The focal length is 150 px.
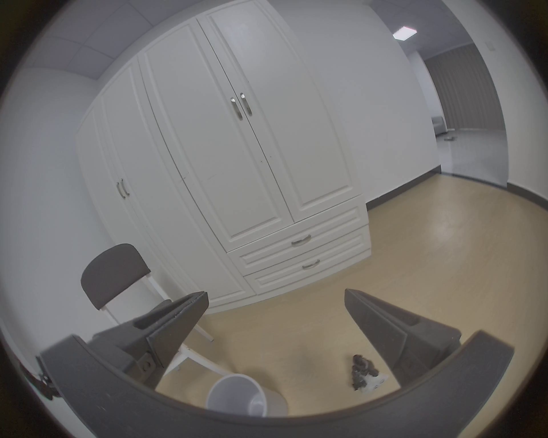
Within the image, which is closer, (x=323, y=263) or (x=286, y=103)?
(x=286, y=103)

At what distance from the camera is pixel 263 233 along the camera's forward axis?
74.7cm

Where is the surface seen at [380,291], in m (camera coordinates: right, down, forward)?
(0.553, 0.375, 0.620)

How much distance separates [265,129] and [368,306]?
0.684m

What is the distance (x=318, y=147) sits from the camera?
0.620 meters

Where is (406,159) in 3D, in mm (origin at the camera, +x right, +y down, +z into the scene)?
(1359, -620, 1145)

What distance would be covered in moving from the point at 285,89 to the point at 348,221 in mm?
716

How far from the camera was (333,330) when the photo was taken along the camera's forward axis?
571 mm

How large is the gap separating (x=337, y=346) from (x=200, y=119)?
46.26 inches

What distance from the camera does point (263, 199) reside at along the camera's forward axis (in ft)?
2.270

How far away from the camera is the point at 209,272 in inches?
32.29

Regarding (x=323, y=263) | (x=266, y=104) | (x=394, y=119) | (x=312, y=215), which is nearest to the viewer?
(x=266, y=104)

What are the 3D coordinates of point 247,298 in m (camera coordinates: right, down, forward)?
(-0.180, 0.537, 0.919)

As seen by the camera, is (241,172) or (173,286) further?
(173,286)

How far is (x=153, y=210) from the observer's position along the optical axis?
0.669 metres

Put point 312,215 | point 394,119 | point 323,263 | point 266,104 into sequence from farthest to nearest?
point 394,119, point 323,263, point 312,215, point 266,104

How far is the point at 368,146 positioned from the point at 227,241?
1.383 metres

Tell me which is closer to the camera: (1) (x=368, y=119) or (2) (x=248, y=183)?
(2) (x=248, y=183)

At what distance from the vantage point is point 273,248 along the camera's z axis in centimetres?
77.6

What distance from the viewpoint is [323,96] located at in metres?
0.534

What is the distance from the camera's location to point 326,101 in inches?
21.41

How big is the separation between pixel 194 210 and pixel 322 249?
2.332 ft

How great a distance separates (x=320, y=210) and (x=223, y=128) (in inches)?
23.46
